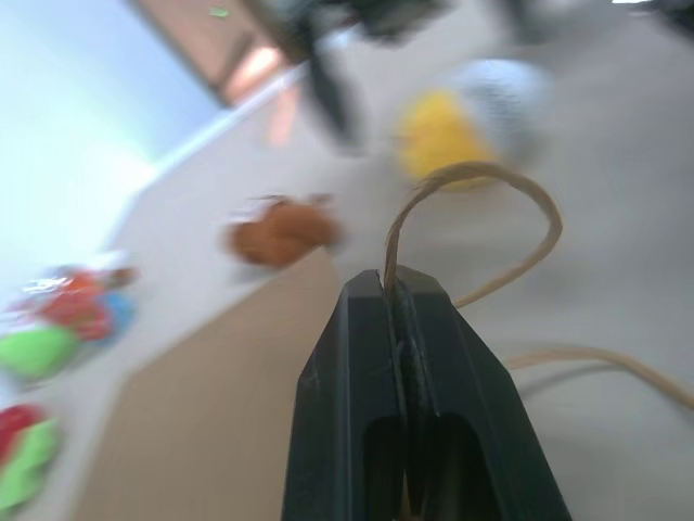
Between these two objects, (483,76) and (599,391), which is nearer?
(599,391)

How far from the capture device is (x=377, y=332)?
7.0cm

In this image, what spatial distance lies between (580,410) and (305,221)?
0.723 ft

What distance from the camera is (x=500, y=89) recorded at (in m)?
0.243

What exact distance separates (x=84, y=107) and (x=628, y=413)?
956mm

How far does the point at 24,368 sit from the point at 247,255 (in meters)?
0.333

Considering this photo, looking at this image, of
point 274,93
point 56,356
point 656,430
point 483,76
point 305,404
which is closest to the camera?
point 305,404

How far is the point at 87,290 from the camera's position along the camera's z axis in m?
0.438

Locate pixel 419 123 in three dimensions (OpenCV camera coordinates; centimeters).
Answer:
(4.4, -8.6, 26.5)

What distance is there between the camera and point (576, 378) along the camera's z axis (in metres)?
0.171

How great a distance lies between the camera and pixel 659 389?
0.152 meters

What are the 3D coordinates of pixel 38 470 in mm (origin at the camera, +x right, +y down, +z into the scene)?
(-263, 177, 366)

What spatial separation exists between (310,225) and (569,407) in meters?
0.212

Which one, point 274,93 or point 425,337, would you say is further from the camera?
point 274,93

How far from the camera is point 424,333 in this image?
0.224 feet

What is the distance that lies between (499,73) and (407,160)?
0.073m

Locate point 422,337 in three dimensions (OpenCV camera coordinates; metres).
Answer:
(0.012, 0.012, 0.068)

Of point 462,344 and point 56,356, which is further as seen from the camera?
point 56,356

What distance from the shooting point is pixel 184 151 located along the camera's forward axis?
0.841m

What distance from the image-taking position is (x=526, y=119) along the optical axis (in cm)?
25.0

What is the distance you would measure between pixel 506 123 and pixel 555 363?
0.139 meters

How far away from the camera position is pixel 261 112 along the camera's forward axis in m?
0.712

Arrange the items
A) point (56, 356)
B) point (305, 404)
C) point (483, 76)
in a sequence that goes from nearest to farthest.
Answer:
1. point (305, 404)
2. point (483, 76)
3. point (56, 356)
